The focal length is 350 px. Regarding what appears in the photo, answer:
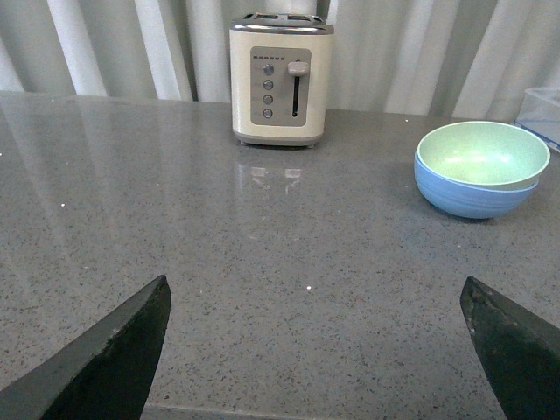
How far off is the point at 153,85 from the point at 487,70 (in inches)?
28.04

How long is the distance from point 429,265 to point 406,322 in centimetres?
8.5

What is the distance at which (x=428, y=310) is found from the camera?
29.2 centimetres

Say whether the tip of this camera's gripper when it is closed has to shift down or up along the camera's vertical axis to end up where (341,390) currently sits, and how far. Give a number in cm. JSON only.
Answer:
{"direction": "down", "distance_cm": 9.4}

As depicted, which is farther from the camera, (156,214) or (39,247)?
(156,214)

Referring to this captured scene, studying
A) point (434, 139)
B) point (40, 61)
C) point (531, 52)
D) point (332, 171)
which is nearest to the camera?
point (434, 139)

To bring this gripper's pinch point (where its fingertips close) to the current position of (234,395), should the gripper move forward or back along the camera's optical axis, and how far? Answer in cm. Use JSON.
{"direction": "forward", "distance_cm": 12.1}

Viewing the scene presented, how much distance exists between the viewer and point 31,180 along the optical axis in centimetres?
46.0

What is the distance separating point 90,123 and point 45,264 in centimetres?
41.5

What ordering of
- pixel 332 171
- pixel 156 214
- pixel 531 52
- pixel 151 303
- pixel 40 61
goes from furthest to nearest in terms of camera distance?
pixel 40 61 → pixel 531 52 → pixel 332 171 → pixel 156 214 → pixel 151 303

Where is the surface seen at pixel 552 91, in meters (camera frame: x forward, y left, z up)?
(0.706, -0.557, 0.252)

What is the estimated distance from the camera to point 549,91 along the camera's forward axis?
706 millimetres

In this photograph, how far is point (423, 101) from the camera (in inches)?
29.67

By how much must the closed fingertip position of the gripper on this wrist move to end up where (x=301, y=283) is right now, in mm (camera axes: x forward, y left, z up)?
(214, -11, -40)

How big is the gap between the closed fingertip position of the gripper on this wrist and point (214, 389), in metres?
0.163

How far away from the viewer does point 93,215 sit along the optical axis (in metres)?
0.397

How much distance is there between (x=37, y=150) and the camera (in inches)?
21.36

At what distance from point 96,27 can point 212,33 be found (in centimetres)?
24.3

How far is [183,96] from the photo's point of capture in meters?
0.779

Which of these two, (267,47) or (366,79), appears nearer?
(267,47)

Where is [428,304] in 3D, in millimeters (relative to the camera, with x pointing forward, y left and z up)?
(297, -127, -77)

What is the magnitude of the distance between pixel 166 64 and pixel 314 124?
0.388 meters

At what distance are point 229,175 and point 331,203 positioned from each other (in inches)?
6.00

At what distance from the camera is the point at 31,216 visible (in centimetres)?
39.1

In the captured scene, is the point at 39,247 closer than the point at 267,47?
Yes

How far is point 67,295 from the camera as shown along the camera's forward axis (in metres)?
0.294

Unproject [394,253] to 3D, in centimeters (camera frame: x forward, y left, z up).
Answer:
(35.9, -11.8, -3.9)
